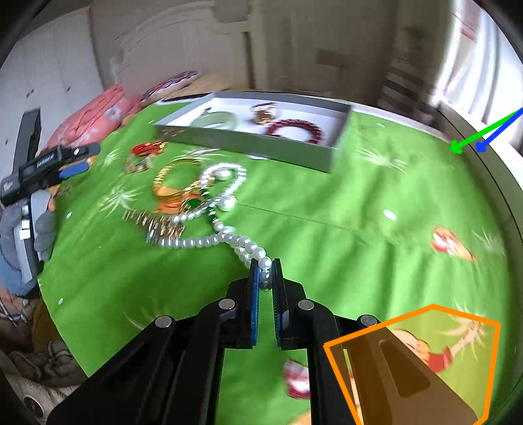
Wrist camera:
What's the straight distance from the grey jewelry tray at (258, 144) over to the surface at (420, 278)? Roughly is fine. 8in.
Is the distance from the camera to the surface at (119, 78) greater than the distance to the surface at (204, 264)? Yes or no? Yes.
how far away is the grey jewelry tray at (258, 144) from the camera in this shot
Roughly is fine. 9in.
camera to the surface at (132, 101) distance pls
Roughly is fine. 39in.
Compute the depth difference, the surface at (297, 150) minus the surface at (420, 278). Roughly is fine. 3in.
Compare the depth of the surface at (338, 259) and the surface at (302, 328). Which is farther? The surface at (338, 259).
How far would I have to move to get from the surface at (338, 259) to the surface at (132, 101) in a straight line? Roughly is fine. 60in.
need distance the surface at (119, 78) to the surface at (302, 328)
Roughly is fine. 86in.
